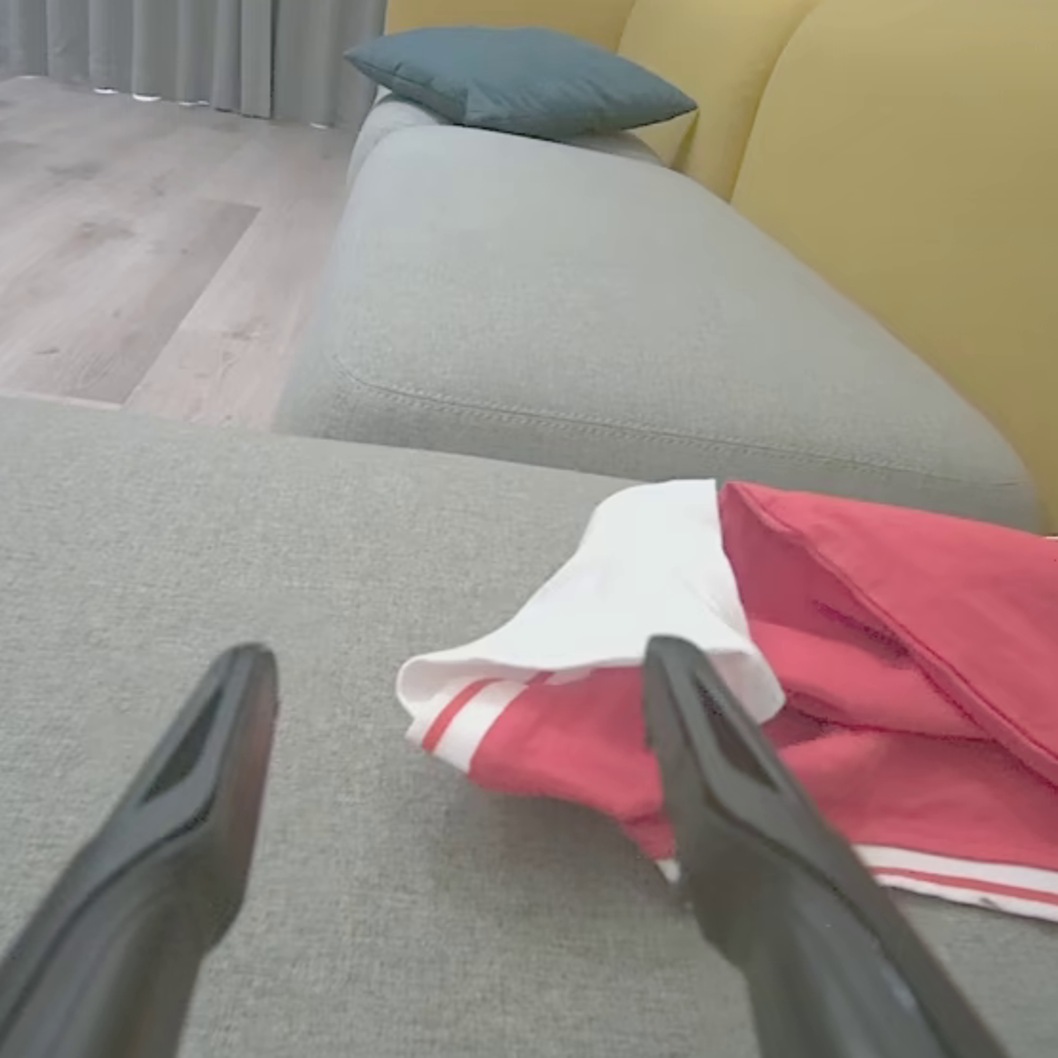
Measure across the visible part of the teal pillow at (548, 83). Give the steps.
Physical span ≈ 55.3 cm
Endpoints: (371, 78), (675, 87)
Apparent span = √((675 - 371)² + (87 - 78)²) = 304 px
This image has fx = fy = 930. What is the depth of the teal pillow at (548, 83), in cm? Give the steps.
Depth = focal length × physical span / apparent span = 930 × 55.3 / 304 = 169.2 cm
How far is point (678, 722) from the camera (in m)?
0.09
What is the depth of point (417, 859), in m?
0.23
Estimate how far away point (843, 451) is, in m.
0.65
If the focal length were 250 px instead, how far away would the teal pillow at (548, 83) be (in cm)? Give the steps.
Depth = focal length × physical span / apparent span = 250 × 55.3 / 304 = 45.5 cm
